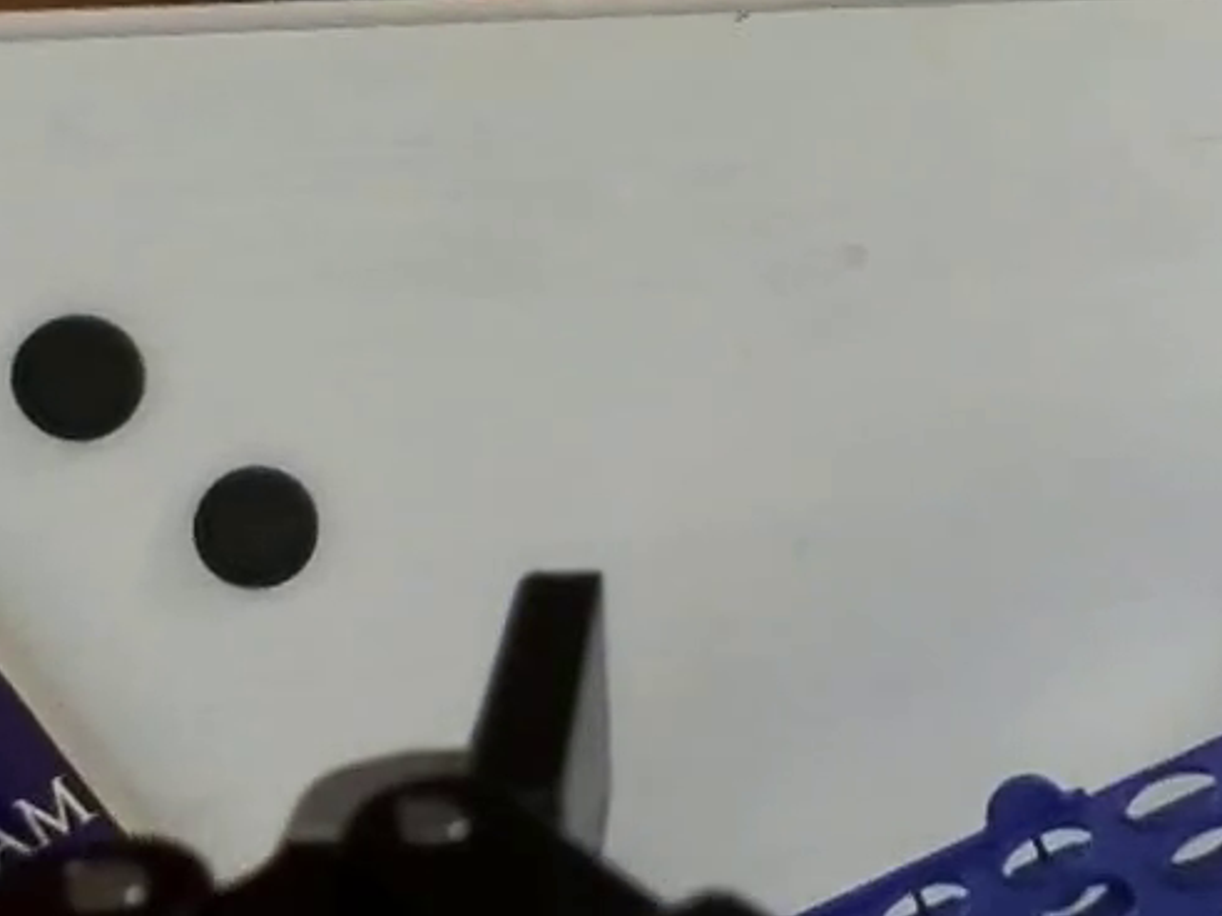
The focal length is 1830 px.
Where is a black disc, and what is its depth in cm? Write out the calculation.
Position in the image: (260, 518)
Opposite edges: (195, 527), (317, 527)
Size in the image = 317 - 195 = 122 px
True size ≈ 3.1 cm
Depth = focal length · true size / size in the image = 1830 · 3.1 / 122 = 46.5 cm
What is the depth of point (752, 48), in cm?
47.5
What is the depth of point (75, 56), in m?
0.45
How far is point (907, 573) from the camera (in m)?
0.51
